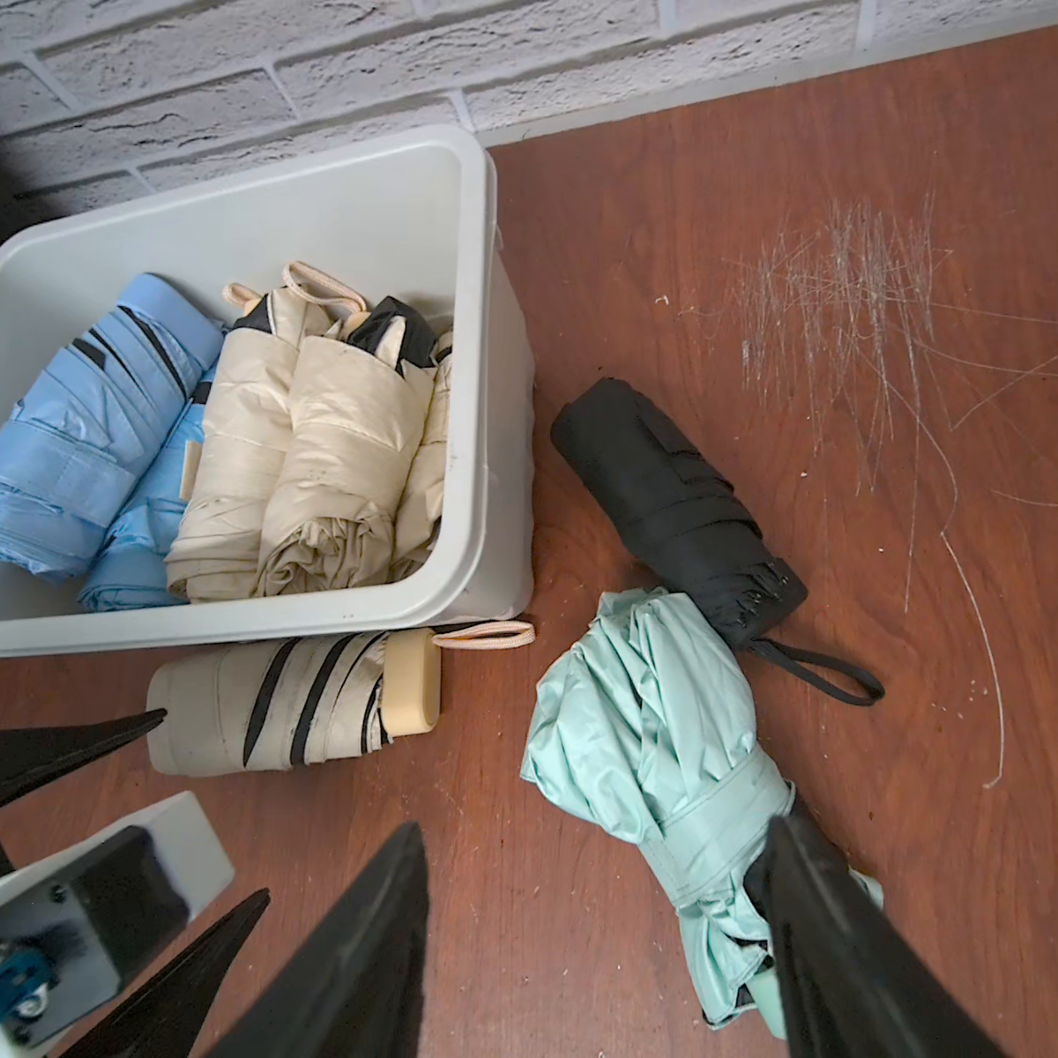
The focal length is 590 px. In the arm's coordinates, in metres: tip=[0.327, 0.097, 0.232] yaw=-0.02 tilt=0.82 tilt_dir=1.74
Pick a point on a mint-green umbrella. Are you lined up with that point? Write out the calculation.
Mint-green umbrella: at (647, 733)
Spot straight below the gripper: (686, 789)
Gap right in the image ≈ -0.015 m
Gap up in the image ≈ 0.022 m
Image right, in the arm's axes = (cos(yaw), sin(yaw)) = (cos(-0.02), sin(-0.02)) = (1.000, -0.020)
Image up, in the arm's axes = (-sin(yaw), cos(yaw)) = (0.020, 1.000)
Move = gap right × image right + gap up × image up = -0.015 × (1.000, -0.020) + 0.022 × (0.020, 1.000) = (-0.015, 0.022) m
New position = tip + move = (0.327, 0.097) + (-0.015, 0.022) = (0.312, 0.119) m
Distance to move = √((-0.015)² + 0.022²) = 0.027 m
Lined up (within 0.02 m)? 0.027 ≥ 0.02, so no
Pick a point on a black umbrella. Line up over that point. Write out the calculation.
Black umbrella: at (665, 495)
Spot straight below the gripper: (686, 789)
Gap right in the image ≈ -0.007 m
Gap up in the image ≈ 0.128 m
Image right, in the arm's axes = (cos(yaw), sin(yaw)) = (cos(-0.02), sin(-0.02)) = (1.000, -0.020)
Image up, in the arm's axes = (-sin(yaw), cos(yaw)) = (0.020, 1.000)
Move = gap right × image right + gap up × image up = -0.007 × (1.000, -0.020) + 0.128 × (0.020, 1.000) = (-0.004, 0.128) m
New position = tip + move = (0.327, 0.097) + (-0.004, 0.128) = (0.323, 0.225) m
Distance to move = √((-0.004)² + 0.128²) = 0.128 m
Lined up to begin with (within 0.02 m)? 0.128 ≥ 0.02, so no
